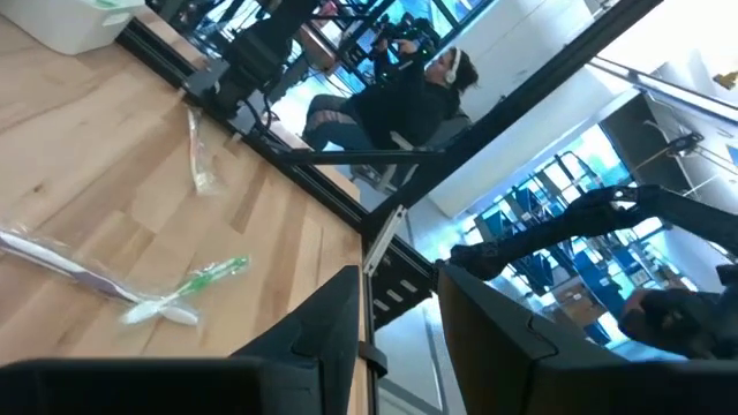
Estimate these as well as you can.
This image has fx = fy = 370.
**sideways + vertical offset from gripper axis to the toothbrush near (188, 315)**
Left 0.190 metres / down 0.165 metres.

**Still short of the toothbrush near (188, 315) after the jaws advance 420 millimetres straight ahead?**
Nope.

